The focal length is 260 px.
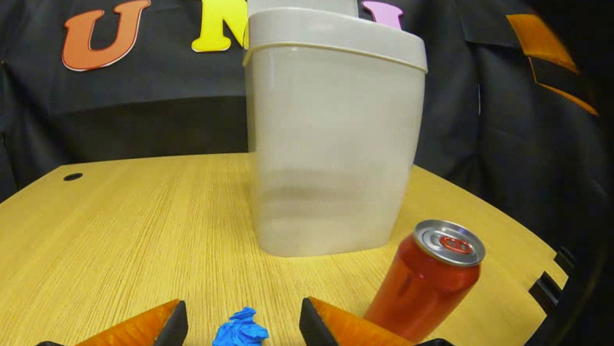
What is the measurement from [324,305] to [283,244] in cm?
13.9

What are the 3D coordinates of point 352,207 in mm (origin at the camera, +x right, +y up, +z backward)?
(48, -39, -260)

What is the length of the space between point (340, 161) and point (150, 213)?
11.31 inches

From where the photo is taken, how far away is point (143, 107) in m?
0.551

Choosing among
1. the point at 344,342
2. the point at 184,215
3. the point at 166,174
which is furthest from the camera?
the point at 166,174

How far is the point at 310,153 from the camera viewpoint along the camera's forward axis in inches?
8.90

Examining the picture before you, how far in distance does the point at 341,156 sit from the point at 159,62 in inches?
24.39

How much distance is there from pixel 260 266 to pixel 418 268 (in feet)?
0.563

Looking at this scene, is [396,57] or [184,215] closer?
[396,57]

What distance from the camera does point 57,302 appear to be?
0.114 meters

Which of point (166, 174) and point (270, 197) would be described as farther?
point (166, 174)

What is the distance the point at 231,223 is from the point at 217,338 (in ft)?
0.671

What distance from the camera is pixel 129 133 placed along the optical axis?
0.556 meters

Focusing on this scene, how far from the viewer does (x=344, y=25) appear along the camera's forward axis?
0.616ft

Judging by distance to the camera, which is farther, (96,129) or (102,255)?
(96,129)

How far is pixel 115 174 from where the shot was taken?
45.6 centimetres

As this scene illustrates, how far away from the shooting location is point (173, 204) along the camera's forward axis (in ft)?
1.169

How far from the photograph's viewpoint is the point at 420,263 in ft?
0.423

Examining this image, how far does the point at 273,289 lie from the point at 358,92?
22.1cm

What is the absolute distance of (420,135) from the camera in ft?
2.759

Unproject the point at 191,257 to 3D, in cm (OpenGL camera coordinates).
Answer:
(-12.5, -10.5, -23.9)

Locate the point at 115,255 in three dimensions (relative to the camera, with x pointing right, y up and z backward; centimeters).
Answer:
(-21.5, -10.4, -21.0)

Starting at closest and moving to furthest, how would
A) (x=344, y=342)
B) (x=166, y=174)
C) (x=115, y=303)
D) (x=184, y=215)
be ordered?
(x=344, y=342) < (x=115, y=303) < (x=184, y=215) < (x=166, y=174)
